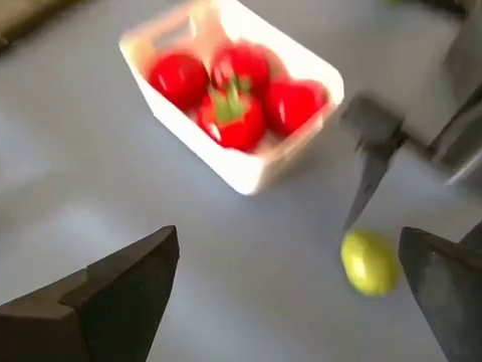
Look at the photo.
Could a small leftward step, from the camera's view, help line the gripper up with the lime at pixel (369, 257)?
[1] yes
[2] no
2
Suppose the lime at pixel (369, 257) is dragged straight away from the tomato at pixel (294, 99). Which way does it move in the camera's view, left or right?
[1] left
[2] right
2
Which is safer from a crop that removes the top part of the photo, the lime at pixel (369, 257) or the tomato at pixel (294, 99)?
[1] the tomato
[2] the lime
2
